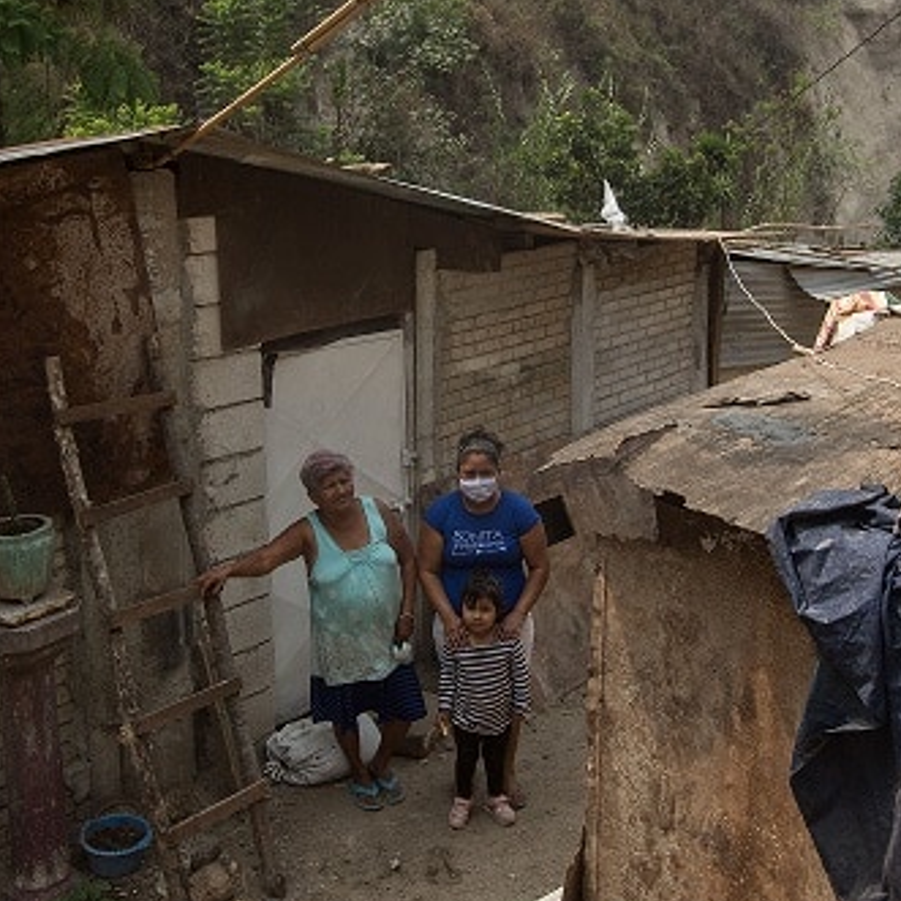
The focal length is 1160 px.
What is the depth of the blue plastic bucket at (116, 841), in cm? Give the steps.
Edge pixels: (78, 842), (154, 842)
Physical size ≈ 32.8 cm
Apparent size = 154 − 78 = 76 px
Distance from the camera = focal length × physical size ÷ apparent size = 1160 × 32.8 ÷ 76 = 500.6 cm
